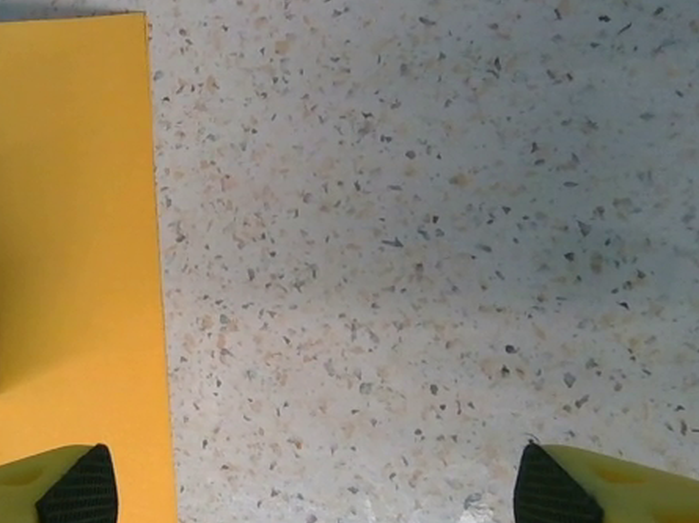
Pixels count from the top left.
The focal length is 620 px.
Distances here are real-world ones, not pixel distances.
### Next, the distance between point <272, 201> and point <297, 497>. Tell me briefly.
Point <272, 201> and point <297, 497> are 8.1 cm apart.

### Along the viewing direction, how far away is point <316, 80>? Tell me briefly.
From the lens, point <316, 80> is about 16.4 cm away.

### Between point <316, 80> and point <519, 179>, how far is it? Tell me briefly.
The Euclidean distance from point <519, 179> to point <316, 80> measures 5.9 cm.

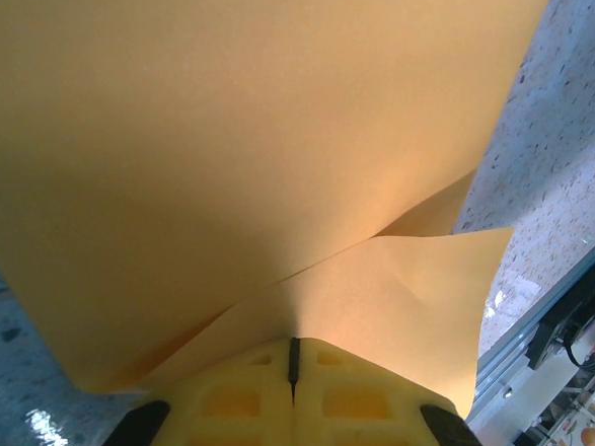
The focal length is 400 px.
### Next, the distance between point <592, 43> and point <128, 407>. Tell me briefly.
Point <592, 43> and point <128, 407> are 15.3 cm apart.

### Along the viewing direction, how far away is point <428, 134>? Tell me briefly.
From the lens, point <428, 134> is about 8.5 cm away.

### Between point <191, 341> and point <426, 203>, how far is it? Tell me briefly.
The Euclidean distance from point <426, 203> to point <191, 341> measures 6.5 cm.

